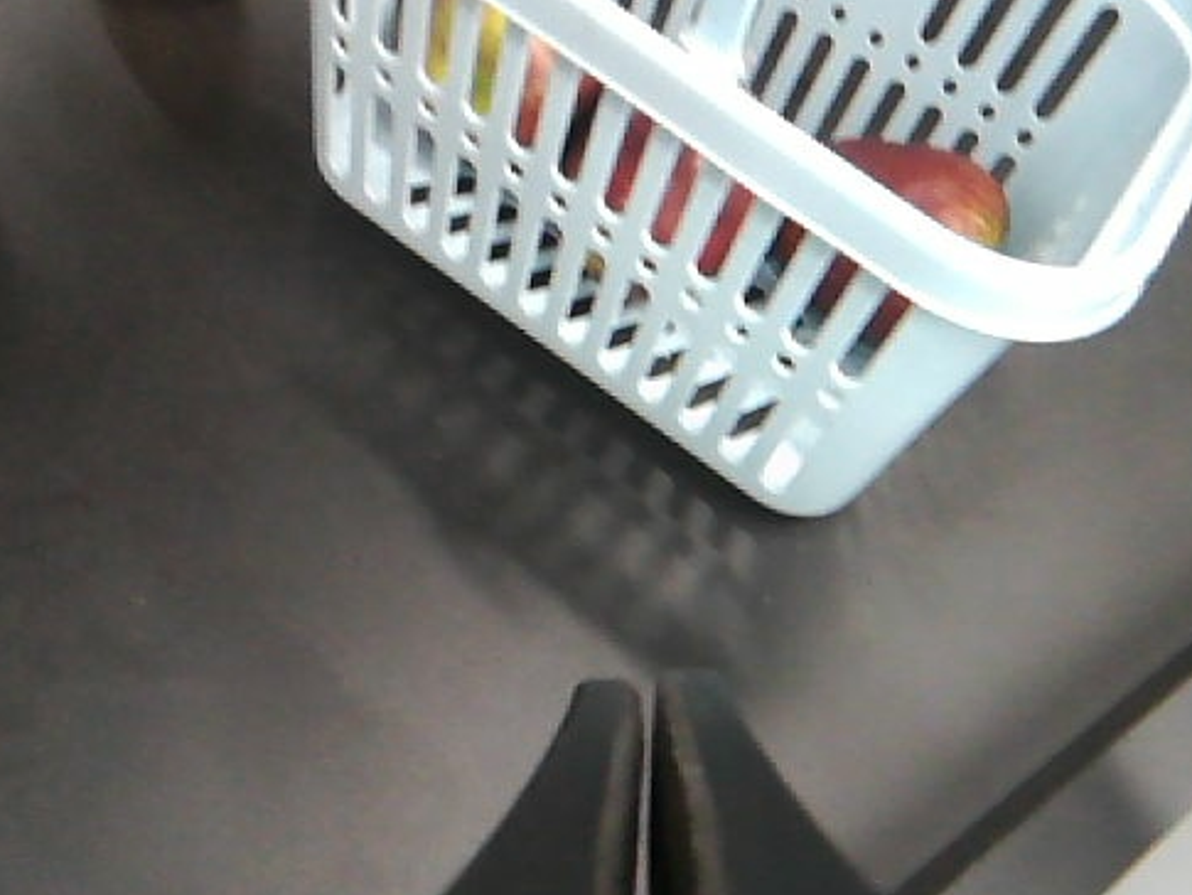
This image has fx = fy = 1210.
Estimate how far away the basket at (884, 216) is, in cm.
37.6
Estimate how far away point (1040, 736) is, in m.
0.39
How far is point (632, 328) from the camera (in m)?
0.41
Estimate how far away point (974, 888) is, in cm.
28.8
